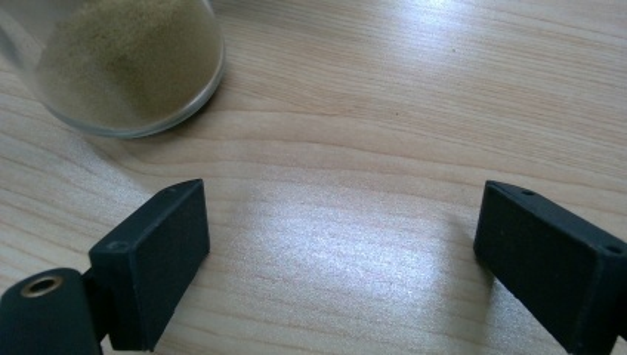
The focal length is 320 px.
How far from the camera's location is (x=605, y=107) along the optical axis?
128 mm

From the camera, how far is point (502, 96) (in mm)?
131

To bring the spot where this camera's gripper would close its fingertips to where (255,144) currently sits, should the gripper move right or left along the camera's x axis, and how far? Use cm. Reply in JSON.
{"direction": "left", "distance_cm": 3.0}

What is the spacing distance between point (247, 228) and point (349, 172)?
0.132ft

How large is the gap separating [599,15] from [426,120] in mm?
112

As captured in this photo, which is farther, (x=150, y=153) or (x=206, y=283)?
(x=150, y=153)

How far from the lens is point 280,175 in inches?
4.48

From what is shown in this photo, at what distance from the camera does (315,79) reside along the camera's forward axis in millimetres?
135

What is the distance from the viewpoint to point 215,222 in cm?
10.6

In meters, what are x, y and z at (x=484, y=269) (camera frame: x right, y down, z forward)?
(0.053, 0.029, 0.099)

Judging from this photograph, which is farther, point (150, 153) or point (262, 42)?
point (262, 42)

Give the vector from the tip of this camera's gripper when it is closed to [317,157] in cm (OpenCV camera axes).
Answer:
(-0.7, -1.4, 0.5)

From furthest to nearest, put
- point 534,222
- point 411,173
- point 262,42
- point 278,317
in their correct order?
point 262,42
point 411,173
point 278,317
point 534,222

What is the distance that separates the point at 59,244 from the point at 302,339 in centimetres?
8.3

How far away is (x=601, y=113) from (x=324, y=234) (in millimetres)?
122

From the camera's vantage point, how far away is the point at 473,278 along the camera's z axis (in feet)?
0.32

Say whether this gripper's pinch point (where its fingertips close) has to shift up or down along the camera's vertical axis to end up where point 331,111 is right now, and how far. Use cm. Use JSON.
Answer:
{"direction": "up", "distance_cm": 3.2}

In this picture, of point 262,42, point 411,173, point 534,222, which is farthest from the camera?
point 262,42

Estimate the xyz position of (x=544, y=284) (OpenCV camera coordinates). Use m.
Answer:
(0.047, 0.022, 0.065)

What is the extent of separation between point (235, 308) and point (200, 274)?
0.051 feet

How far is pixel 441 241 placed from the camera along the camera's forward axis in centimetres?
10.3

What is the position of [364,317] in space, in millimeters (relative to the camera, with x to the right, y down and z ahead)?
(15, 41, 93)

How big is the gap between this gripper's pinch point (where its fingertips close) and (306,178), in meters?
0.01

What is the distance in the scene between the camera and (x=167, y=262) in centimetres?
6.7

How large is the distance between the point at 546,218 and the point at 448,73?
3.50 inches

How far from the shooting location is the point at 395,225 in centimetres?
10.6
